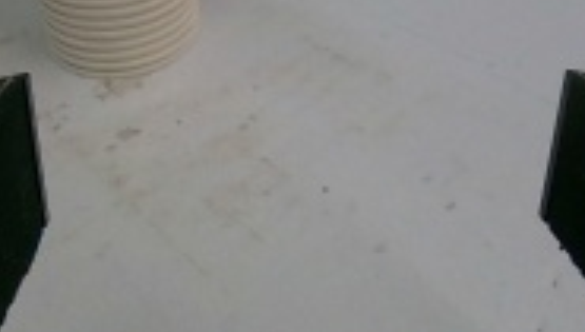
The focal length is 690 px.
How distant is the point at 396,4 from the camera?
340 mm

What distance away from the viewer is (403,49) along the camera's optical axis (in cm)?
31.4

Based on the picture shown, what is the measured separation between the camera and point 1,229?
0.095m

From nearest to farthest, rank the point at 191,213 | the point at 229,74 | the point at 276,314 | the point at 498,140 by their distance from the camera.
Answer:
the point at 276,314 → the point at 191,213 → the point at 498,140 → the point at 229,74

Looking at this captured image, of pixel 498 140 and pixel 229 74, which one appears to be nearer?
pixel 498 140

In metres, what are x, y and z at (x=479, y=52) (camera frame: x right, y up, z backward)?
(0.083, 0.051, -0.313)

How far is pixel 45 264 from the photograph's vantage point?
0.228m

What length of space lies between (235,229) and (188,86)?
0.083 m

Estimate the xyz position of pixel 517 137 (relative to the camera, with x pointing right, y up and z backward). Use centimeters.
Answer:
(8.7, 1.1, -27.4)

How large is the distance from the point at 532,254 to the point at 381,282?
5.2 centimetres

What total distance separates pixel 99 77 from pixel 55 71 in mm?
22

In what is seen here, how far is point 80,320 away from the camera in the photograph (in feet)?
0.697

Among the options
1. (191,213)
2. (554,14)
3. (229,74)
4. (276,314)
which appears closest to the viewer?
(276,314)

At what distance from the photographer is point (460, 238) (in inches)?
9.37

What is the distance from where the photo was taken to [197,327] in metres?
0.212

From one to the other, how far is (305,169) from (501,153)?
0.075 m

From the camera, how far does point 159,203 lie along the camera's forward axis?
0.811 feet

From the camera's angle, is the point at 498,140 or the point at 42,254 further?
the point at 498,140

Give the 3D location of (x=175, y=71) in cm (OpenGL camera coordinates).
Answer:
(-5.2, 4.2, -30.2)

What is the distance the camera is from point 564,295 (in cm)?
22.2

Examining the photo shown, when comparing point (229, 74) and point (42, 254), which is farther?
point (229, 74)

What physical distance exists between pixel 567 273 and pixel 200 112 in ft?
0.487

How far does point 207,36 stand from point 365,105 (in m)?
0.086
